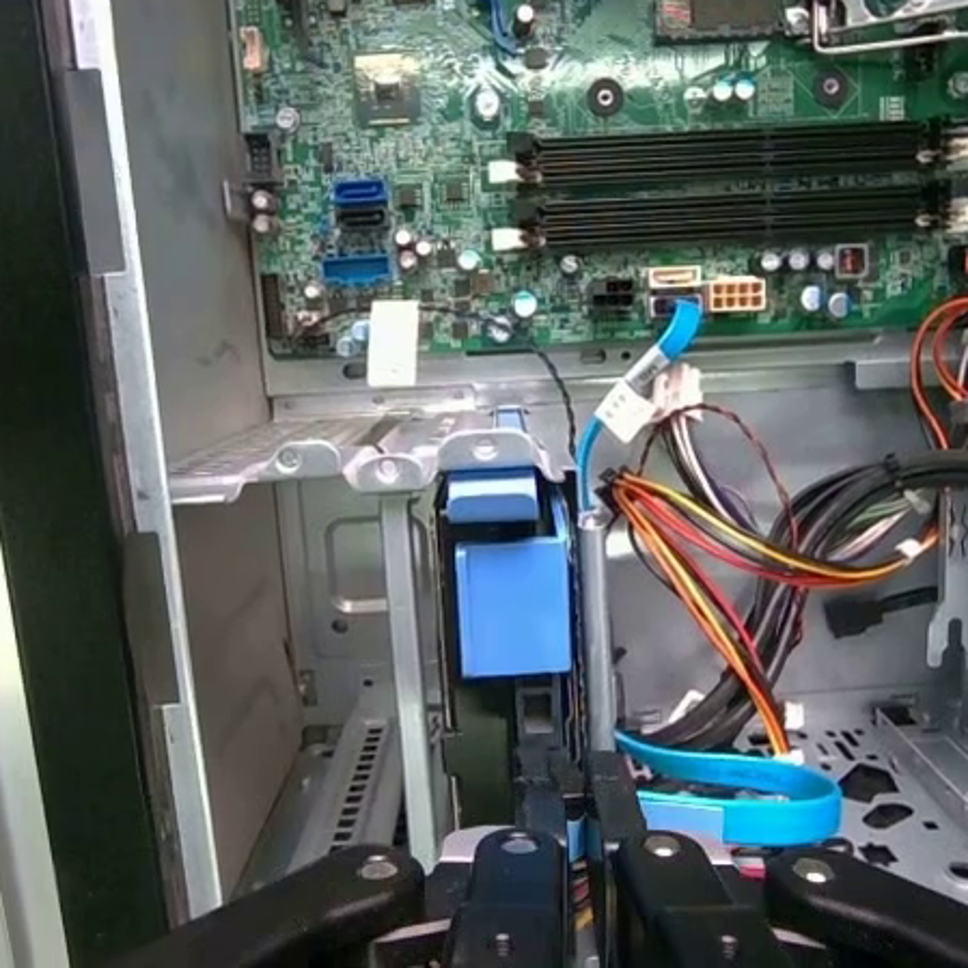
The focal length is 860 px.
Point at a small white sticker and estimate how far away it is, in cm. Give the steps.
Position in the image: (393, 348)
Endpoints: (392, 300), (392, 386)
Size in pixels = 386 - 300 = 86 px
True size: about 2.5 cm
Depth = focal length * true size / size in pixels = 860 * 2.5 / 86 = 25.0 cm
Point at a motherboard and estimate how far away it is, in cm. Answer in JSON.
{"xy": [555, 136], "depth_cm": 28.0}
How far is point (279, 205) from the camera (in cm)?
28.3
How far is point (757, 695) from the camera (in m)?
0.254
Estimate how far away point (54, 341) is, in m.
0.138
